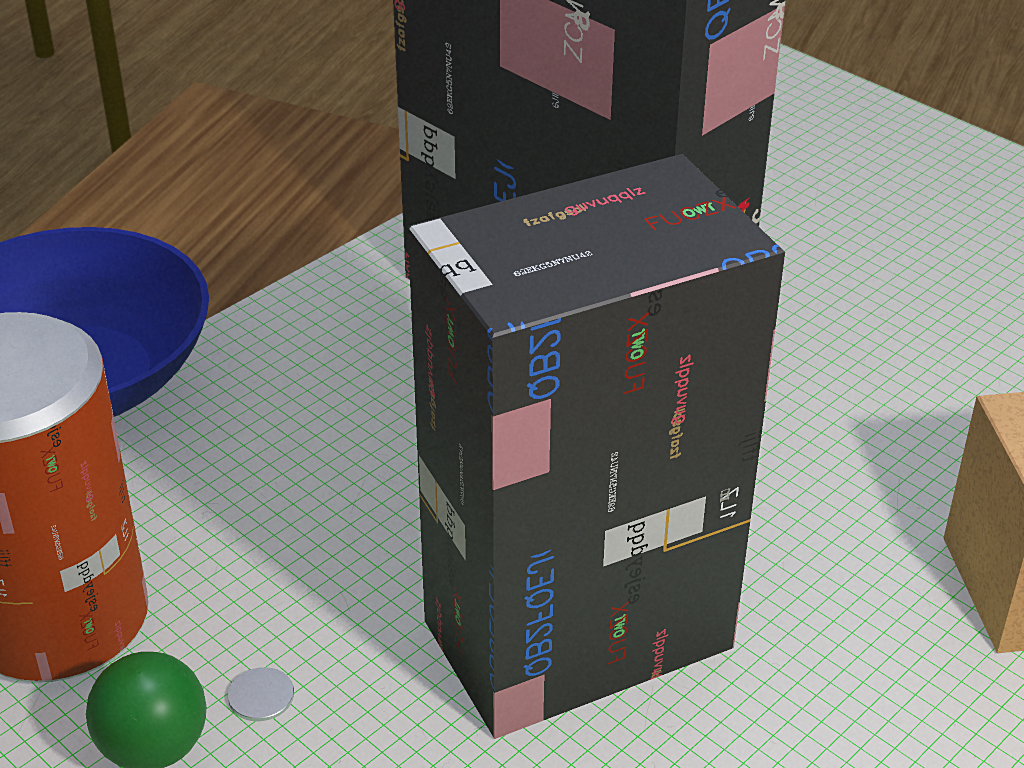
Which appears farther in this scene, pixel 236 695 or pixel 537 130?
pixel 537 130

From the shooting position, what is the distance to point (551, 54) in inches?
25.63

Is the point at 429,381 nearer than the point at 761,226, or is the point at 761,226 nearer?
the point at 429,381

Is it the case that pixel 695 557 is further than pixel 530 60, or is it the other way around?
pixel 530 60

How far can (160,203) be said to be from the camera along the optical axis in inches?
33.35

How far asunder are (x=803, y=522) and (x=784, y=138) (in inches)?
11.45

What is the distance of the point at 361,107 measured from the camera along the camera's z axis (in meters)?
2.40

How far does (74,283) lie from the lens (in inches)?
30.08

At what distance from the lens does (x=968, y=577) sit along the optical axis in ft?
2.10

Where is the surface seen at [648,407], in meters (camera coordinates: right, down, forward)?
(0.042, 0.007, 0.521)

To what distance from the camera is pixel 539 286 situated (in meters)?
0.49

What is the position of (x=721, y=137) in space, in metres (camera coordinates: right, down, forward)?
(0.080, -0.094, 0.647)

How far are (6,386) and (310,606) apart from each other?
0.496 feet

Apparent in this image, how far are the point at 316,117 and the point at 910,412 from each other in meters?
0.37

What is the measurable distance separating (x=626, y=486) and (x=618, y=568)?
0.121ft

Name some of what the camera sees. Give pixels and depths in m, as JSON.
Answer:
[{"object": "box", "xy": [588, 432], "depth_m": 0.516}, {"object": "coin", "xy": [260, 694], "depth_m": 0.601}]

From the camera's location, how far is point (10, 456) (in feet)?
1.75

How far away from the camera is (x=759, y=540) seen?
2.178 ft
